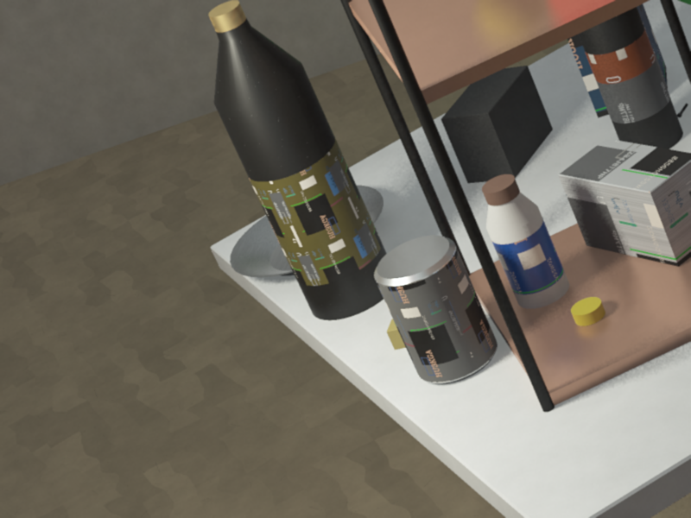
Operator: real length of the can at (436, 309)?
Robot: 0.13 meters
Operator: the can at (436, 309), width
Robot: 0.07 meters
